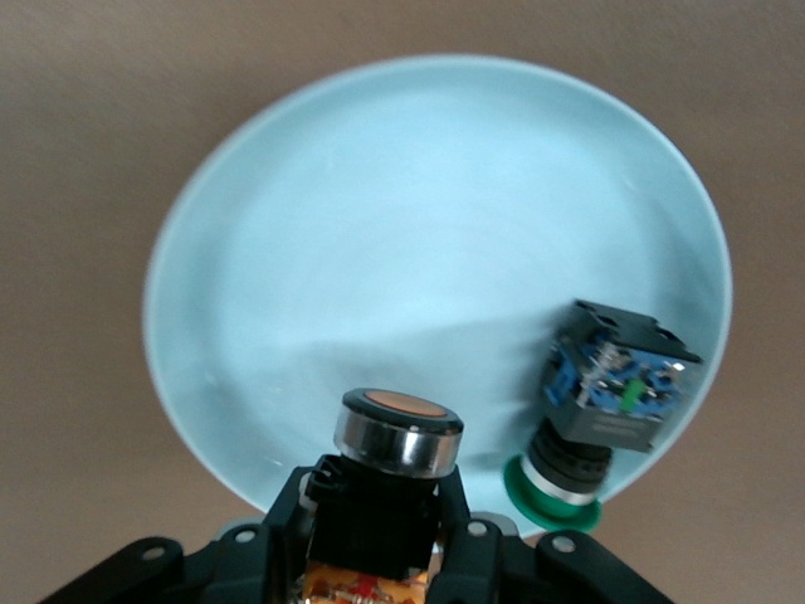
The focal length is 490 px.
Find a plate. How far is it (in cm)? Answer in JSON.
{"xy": [398, 232], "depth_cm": 15.3}
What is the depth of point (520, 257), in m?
0.159
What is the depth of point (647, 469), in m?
0.210
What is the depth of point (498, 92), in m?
0.129
